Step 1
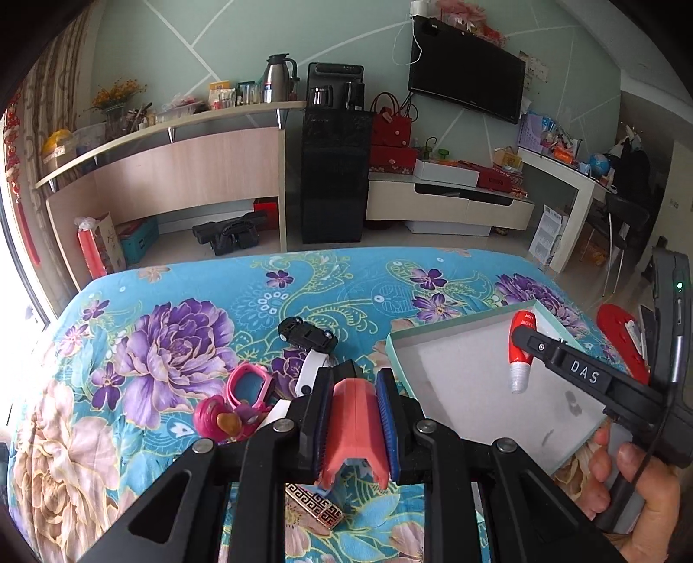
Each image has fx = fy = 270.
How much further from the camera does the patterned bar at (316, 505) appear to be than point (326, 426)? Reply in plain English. Looks like 9 centimeters.
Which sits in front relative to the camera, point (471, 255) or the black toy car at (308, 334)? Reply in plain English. The black toy car at (308, 334), it seems.
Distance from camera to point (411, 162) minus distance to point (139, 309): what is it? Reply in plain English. It's 105 centimeters deeper.
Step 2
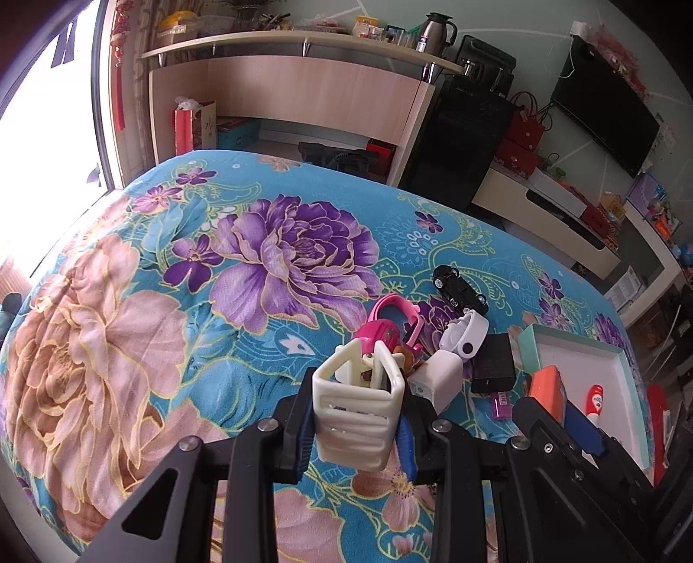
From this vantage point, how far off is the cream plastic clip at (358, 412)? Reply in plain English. Maybe 9 centimeters.
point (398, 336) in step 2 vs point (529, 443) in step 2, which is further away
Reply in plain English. Point (398, 336) in step 2 is the farther one.
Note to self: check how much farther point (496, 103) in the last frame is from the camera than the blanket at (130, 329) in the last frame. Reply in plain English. That's about 59 centimeters.
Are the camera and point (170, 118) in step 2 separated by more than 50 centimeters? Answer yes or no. Yes.
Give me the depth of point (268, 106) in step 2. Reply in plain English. Its depth is about 110 centimeters.
